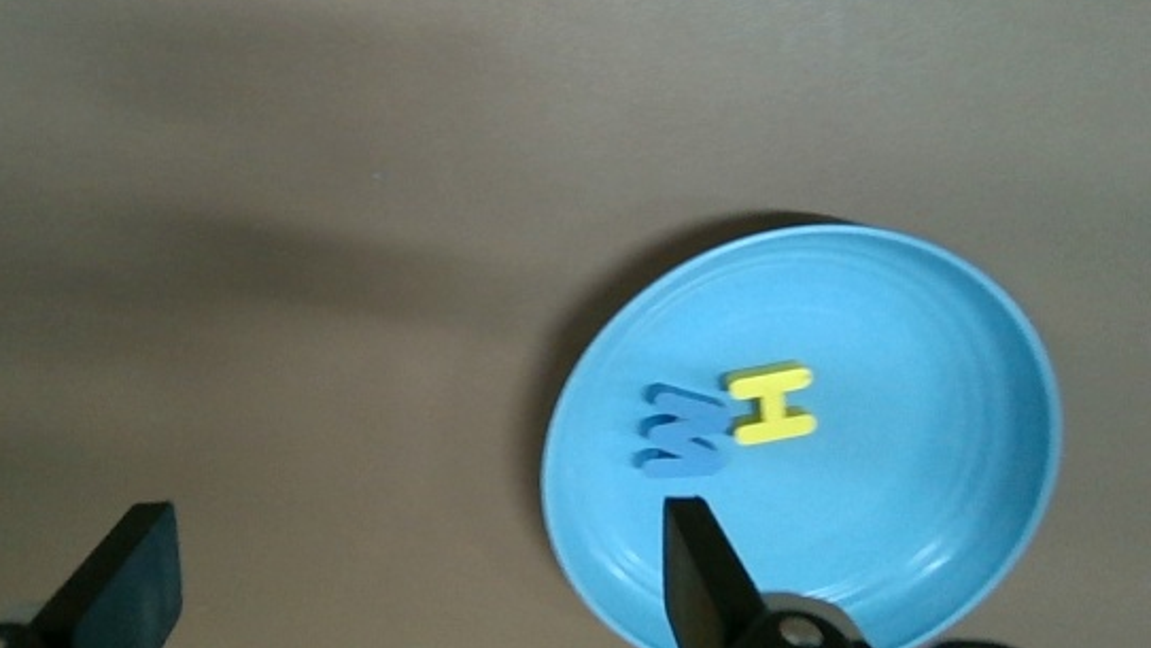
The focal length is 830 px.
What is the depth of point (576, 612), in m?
0.35
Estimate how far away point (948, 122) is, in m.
0.30
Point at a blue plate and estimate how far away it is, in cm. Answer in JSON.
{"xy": [892, 513], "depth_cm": 34.0}
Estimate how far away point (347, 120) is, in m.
0.30
